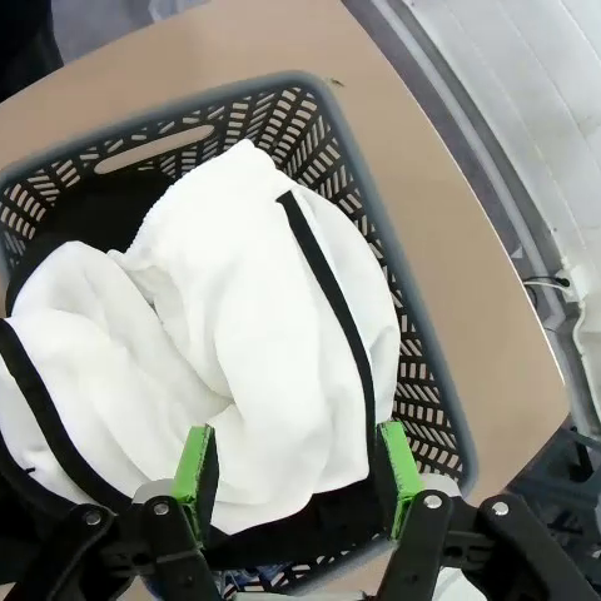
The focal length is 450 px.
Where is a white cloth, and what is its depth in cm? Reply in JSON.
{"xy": [207, 324], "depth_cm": 21.0}
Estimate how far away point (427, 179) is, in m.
0.423
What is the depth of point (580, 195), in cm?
124.8
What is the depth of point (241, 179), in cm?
24.1
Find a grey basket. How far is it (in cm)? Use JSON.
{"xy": [284, 112], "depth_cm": 29.4}
